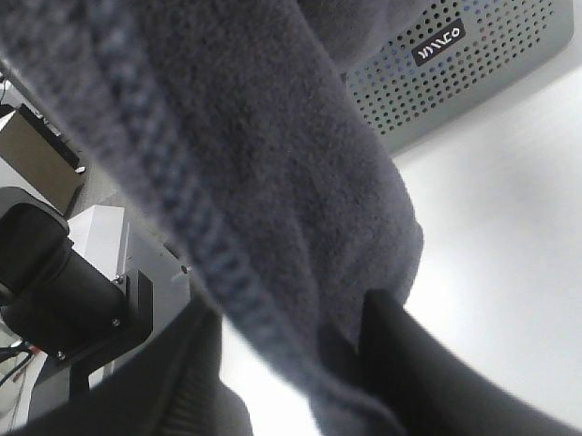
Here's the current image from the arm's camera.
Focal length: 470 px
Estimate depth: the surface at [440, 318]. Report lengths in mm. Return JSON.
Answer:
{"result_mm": 354}
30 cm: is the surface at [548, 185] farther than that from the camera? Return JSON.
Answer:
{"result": true}
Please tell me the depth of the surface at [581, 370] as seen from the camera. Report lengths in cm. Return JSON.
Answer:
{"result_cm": 29.3}
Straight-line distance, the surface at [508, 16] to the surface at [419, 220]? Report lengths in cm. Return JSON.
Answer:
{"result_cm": 19.8}
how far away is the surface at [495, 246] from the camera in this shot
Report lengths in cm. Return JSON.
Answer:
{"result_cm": 36.8}
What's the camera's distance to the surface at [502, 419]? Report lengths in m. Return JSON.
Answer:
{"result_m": 0.065}
